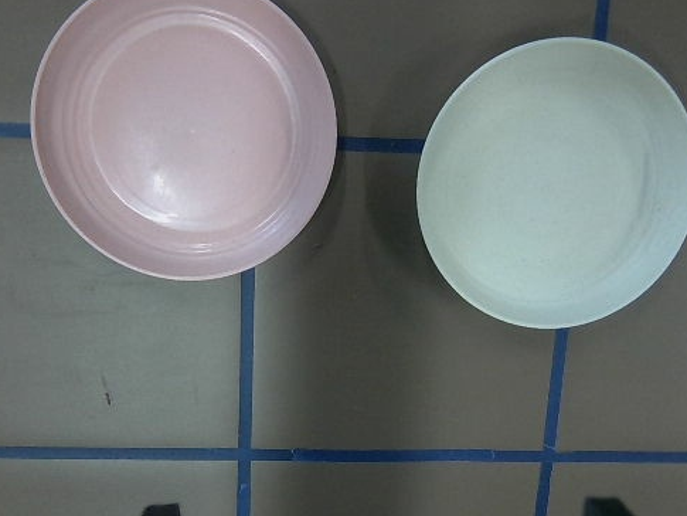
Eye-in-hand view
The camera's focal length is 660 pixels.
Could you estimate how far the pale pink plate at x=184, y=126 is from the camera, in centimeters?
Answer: 46.0
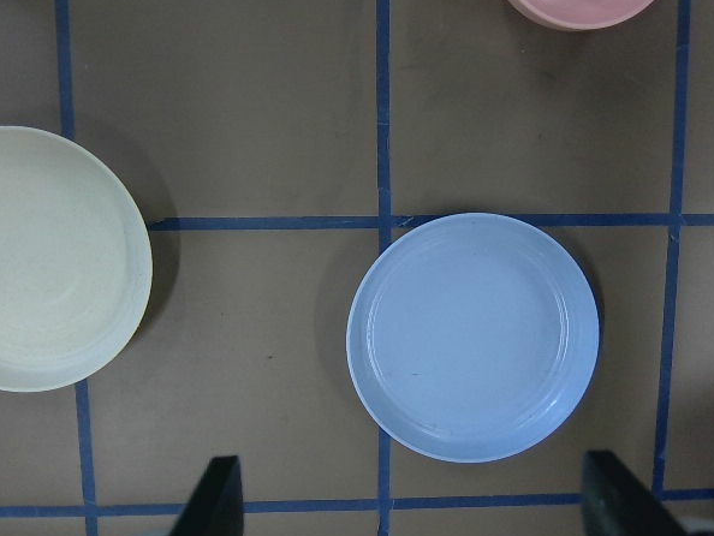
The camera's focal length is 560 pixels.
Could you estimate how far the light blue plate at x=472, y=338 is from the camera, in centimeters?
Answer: 45.9
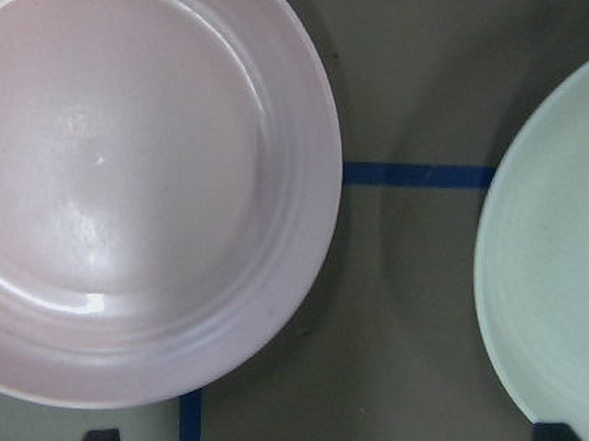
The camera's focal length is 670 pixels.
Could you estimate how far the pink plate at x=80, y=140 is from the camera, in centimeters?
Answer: 27.6
